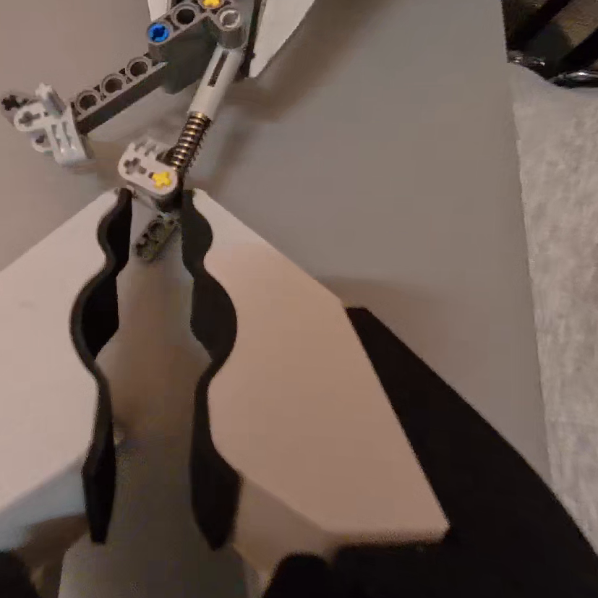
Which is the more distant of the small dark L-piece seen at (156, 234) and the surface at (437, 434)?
small dark L-piece seen at (156, 234)
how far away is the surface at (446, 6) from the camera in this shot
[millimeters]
224
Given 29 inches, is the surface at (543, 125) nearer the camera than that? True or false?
True
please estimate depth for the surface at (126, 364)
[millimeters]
164
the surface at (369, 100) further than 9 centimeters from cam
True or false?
True
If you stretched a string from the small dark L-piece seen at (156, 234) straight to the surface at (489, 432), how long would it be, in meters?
0.114
